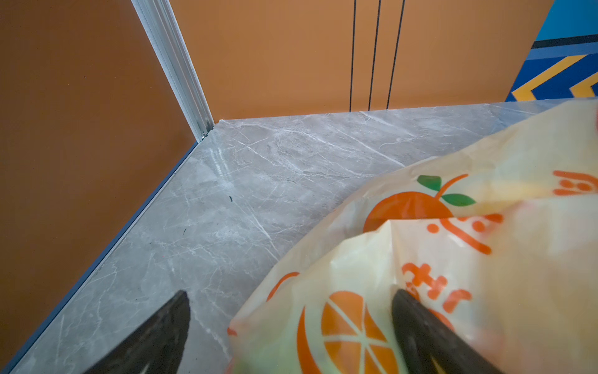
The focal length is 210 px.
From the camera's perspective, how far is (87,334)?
18.5cm

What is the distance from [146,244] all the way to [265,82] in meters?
0.343

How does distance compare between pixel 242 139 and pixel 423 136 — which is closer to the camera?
pixel 423 136

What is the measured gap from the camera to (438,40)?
1.138 feet

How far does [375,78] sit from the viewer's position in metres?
0.397

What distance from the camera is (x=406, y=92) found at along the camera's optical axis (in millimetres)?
403

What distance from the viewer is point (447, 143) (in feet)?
0.994

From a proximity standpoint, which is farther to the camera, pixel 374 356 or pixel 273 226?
pixel 273 226

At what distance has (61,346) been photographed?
18.1 cm

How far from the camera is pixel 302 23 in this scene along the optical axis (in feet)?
1.185

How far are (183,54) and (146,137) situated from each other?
17.5cm

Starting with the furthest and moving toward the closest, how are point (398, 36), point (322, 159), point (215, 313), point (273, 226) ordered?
point (398, 36)
point (322, 159)
point (273, 226)
point (215, 313)

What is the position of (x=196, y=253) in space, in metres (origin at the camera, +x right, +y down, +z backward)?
(-0.105, 0.071, -0.229)

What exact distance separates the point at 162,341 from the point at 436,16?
1.572 feet

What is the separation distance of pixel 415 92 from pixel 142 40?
502 millimetres

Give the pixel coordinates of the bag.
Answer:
[453, 259]

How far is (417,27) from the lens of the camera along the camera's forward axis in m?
0.341

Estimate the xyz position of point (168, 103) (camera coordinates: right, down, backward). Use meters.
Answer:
(-0.245, -0.151, -0.417)
